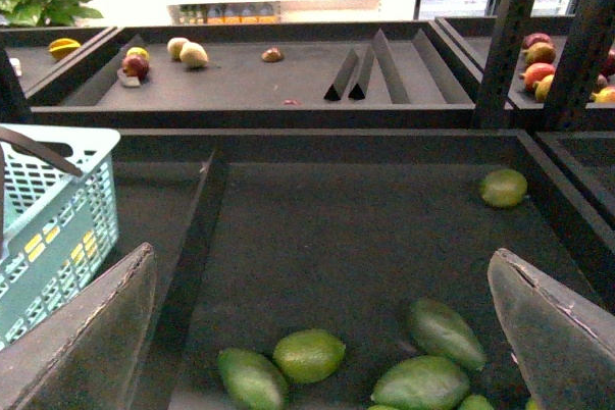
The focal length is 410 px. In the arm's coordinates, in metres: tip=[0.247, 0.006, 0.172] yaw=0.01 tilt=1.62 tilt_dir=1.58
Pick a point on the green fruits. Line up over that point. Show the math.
Green fruits: pixel (310, 353)
Going straight down, the gripper lands: below the image
Offset right in the image ≈ 0.006 m
Offset up in the image ≈ 0.239 m
Image right, in the arm's axes = (cos(yaw), sin(yaw)) = (cos(0.01), sin(0.01)) = (1.000, 0.010)
Image up, in the arm's axes = (-sin(yaw), cos(yaw)) = (-0.010, 1.000)
Move = offset right · image right + offset up · image up = 0.006 · (1.000, 0.010) + 0.239 · (-0.010, 1.000) = (0.004, 0.239) m
New position = tip + move = (0.247, 0.006) + (0.004, 0.239) = (0.251, 0.245) m
Distance to move = √(0.004² + 0.239²) = 0.239 m
Already lined up (within 0.02 m)? 0.239 ≥ 0.02, so no
